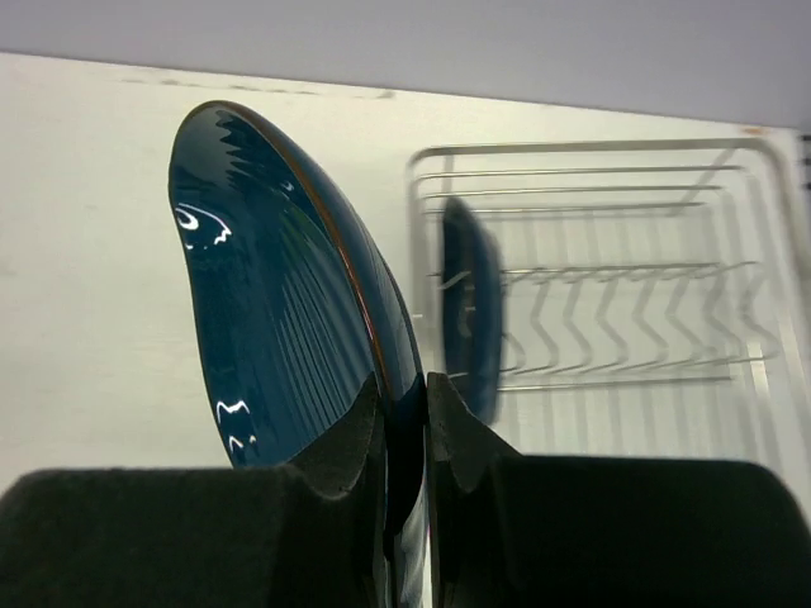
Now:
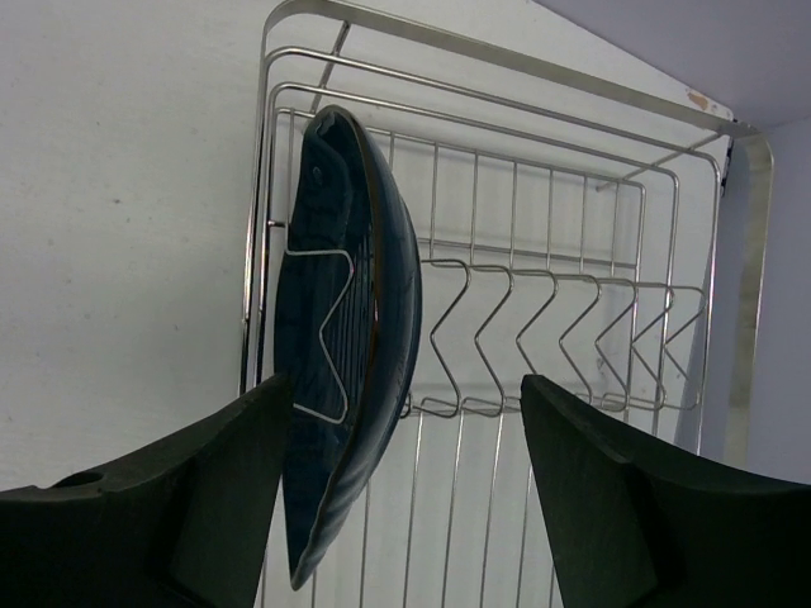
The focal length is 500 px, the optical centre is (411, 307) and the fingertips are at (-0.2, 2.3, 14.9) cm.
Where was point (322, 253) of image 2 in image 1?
[453, 284]
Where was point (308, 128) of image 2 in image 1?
[443, 218]
